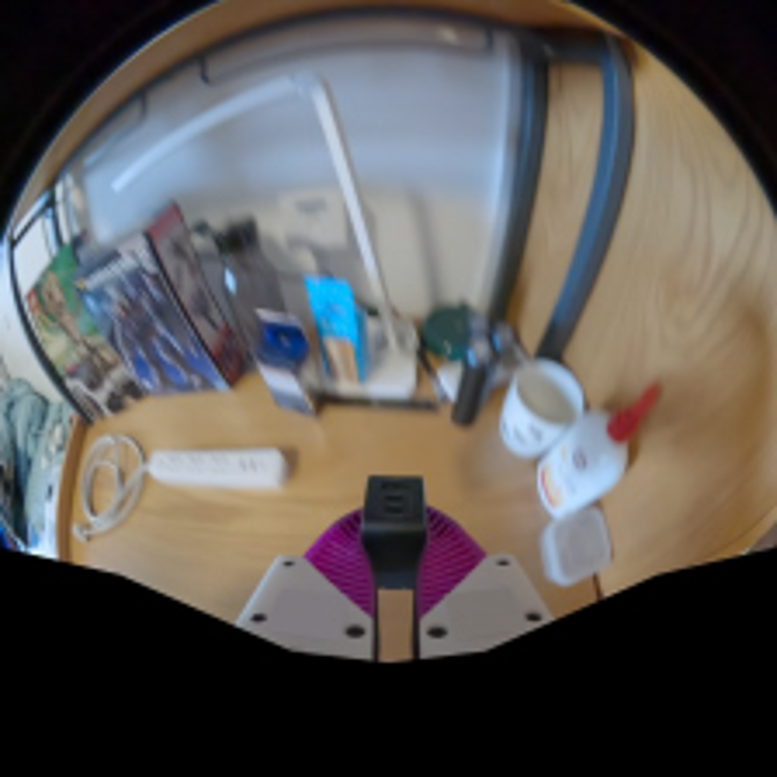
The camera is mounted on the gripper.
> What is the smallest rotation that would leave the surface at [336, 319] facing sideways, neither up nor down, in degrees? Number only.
2
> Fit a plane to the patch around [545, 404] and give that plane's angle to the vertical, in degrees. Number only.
80
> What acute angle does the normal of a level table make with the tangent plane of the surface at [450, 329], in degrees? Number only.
87
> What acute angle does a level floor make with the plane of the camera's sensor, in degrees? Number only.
37
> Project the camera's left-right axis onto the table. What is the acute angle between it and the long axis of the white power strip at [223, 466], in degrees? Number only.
5
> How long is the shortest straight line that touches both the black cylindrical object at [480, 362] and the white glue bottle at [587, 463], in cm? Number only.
9.7
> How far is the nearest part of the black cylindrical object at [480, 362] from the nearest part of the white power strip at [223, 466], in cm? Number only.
21.4
